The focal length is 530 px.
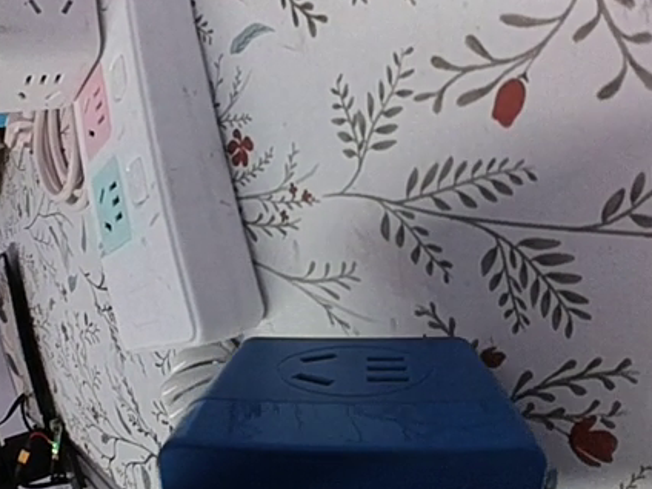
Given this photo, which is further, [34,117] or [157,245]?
[34,117]

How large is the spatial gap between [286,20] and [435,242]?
84mm

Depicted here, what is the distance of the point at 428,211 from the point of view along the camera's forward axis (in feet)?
0.421

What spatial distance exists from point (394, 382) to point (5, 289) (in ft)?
2.197

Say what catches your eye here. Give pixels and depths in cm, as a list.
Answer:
- strip (166,168): 16.7 cm
- blue cube (352,460): 7.3 cm

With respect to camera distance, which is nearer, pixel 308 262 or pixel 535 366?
pixel 535 366

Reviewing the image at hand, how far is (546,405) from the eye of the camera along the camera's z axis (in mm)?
112

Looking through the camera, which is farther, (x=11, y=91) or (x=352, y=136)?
(x=11, y=91)

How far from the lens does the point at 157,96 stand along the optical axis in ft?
0.557

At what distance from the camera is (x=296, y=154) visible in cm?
16.1

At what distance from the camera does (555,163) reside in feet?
0.335

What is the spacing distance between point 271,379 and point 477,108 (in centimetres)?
7.4

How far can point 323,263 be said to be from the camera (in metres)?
0.159

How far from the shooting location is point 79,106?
8.55 inches

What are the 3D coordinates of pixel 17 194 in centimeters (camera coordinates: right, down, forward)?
(-32.8, -5.2, 49.1)

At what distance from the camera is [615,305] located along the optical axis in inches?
3.81

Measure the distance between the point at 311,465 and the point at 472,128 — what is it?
0.081m

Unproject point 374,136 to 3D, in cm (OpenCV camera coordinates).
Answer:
(1.3, -2.9, 13.7)
